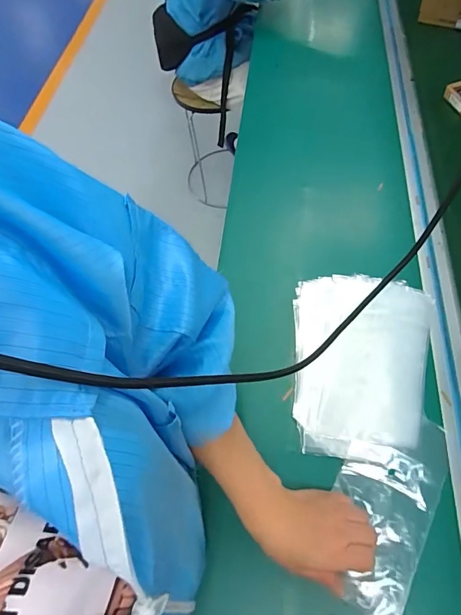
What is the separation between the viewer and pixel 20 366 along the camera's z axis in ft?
0.545

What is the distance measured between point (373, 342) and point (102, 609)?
0.415m

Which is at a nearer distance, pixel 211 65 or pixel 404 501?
pixel 404 501

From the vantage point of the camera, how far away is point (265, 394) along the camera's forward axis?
1.708 ft

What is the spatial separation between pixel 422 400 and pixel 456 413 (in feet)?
0.152

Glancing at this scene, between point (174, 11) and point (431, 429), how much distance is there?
1.229m

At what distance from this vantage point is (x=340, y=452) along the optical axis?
18.34 inches

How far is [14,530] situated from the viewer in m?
0.170

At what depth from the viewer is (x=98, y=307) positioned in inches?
8.82

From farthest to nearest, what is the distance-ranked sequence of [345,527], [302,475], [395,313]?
[395,313] > [302,475] > [345,527]

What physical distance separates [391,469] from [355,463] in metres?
0.039

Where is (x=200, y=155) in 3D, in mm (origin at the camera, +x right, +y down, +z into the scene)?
(-121, -639, 1685)

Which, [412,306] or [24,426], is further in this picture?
[412,306]

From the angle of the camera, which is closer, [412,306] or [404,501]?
[404,501]

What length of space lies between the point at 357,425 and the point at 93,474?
36.9cm

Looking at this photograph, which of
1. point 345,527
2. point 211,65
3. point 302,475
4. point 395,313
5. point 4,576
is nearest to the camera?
point 4,576

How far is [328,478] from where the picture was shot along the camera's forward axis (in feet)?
1.500

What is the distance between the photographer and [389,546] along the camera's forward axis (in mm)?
421

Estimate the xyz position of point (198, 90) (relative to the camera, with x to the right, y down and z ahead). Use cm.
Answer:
(-9.6, -68.9, 126.6)

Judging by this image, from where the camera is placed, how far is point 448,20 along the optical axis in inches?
33.39

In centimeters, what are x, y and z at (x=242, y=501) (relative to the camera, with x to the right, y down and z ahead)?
(1.4, 18.0, 39.5)

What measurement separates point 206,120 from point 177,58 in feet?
1.111

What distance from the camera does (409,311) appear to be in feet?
1.754
